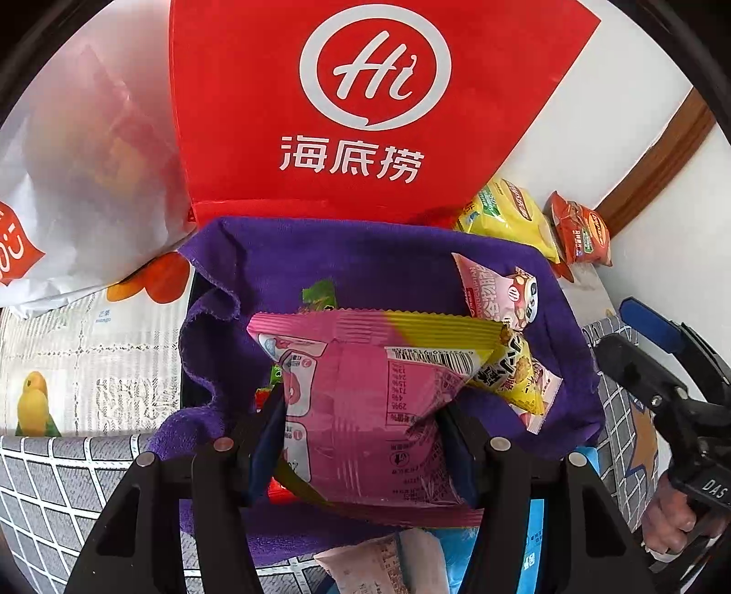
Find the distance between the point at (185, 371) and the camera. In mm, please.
Its depth is about 122 millimetres.
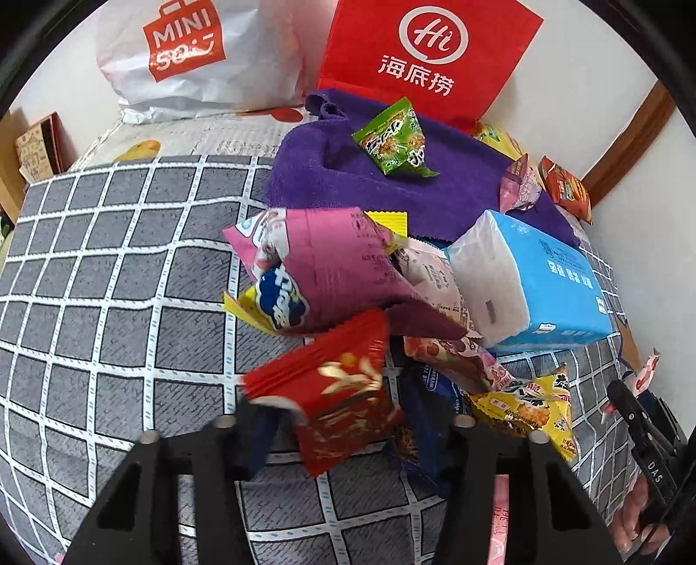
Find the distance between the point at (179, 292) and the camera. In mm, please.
Its depth is about 128 millimetres.
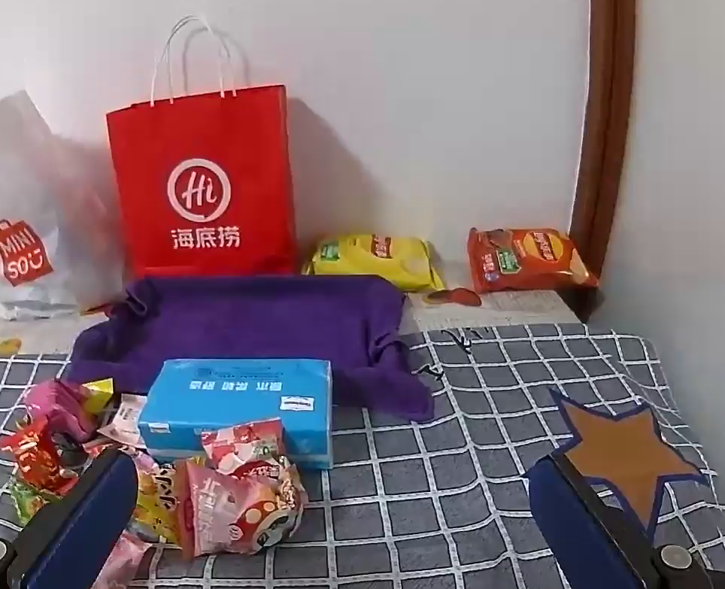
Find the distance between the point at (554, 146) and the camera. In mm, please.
Its depth is about 660 millimetres.
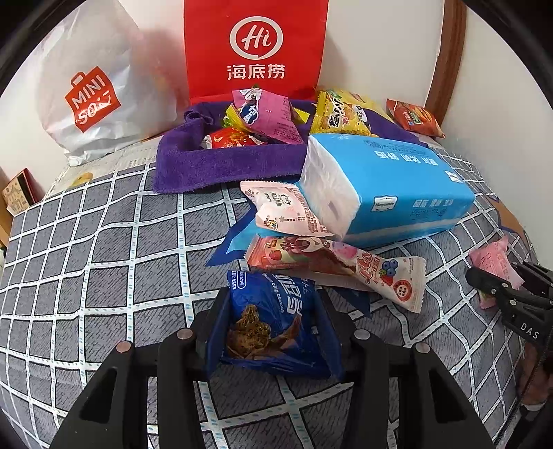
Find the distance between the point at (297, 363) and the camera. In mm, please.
Its depth is about 88 millimetres.
